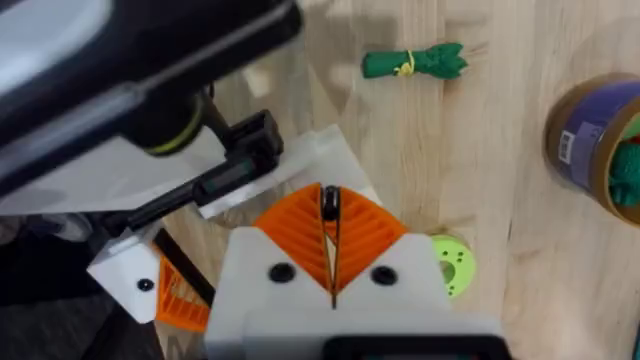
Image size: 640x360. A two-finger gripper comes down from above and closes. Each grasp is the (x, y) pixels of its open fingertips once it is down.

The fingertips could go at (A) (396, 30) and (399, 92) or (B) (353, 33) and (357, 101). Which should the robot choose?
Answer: A

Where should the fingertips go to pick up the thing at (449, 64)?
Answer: [[409, 83], [412, 39]]

